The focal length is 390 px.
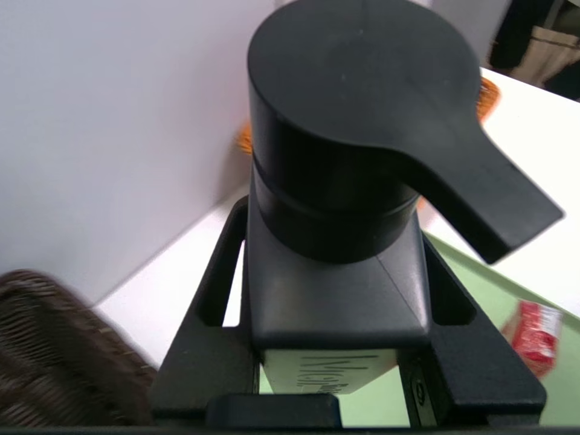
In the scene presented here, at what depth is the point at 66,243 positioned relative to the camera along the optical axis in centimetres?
31.3

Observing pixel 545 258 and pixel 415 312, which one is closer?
pixel 415 312

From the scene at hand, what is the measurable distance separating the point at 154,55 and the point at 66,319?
0.202 meters

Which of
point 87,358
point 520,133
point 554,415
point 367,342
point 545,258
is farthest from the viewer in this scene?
point 520,133

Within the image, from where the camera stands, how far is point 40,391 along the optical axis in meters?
0.318

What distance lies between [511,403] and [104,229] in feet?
1.080

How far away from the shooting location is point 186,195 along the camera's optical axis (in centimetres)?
40.5

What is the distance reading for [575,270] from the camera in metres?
0.414

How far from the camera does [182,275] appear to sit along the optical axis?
0.405 metres

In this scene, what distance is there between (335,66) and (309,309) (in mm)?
59

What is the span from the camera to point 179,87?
324mm

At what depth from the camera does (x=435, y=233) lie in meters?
0.444

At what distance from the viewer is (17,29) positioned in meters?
0.213

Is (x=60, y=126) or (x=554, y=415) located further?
(x=554, y=415)

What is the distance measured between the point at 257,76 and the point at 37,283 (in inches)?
11.01

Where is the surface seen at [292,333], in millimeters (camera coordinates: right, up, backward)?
(1, -30, -99)

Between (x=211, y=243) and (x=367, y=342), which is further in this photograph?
(x=211, y=243)

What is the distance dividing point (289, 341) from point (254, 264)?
2.2 cm

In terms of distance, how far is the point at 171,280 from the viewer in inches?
15.78

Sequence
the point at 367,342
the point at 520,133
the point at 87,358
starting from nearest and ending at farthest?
the point at 367,342 → the point at 87,358 → the point at 520,133

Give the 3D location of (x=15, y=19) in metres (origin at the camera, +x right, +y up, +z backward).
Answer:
(-0.150, 0.108, -0.210)

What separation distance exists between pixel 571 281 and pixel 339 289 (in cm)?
41.5

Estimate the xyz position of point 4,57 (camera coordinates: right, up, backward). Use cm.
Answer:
(-16.0, 9.0, -21.4)
